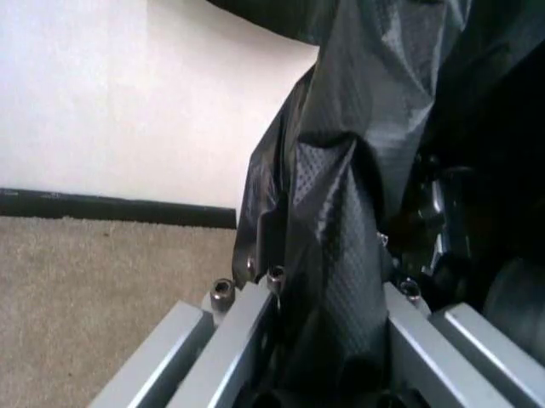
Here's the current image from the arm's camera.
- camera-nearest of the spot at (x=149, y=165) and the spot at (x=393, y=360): The spot at (x=393, y=360)
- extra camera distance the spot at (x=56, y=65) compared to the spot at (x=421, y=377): 34 centimetres
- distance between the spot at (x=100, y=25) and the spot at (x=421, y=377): 48 centimetres
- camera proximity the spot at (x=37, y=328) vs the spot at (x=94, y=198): The spot at (x=37, y=328)
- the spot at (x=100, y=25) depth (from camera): 39 centimetres
